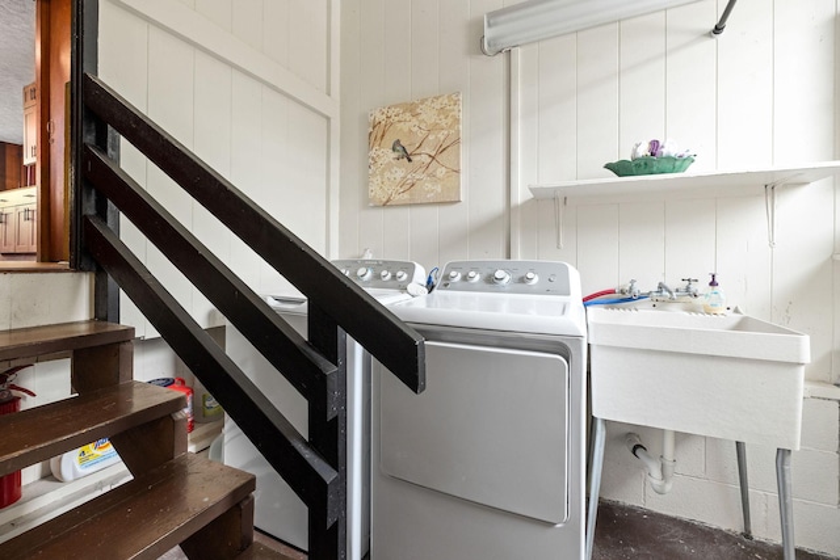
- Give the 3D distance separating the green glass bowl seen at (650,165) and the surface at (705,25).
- Approx. 62.1cm
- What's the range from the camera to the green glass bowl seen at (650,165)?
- Approx. 158.2cm
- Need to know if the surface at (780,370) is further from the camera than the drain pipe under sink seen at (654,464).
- No
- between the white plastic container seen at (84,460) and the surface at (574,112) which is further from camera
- The surface at (574,112)
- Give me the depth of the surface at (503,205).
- Approx. 202.2cm
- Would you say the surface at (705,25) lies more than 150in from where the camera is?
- No
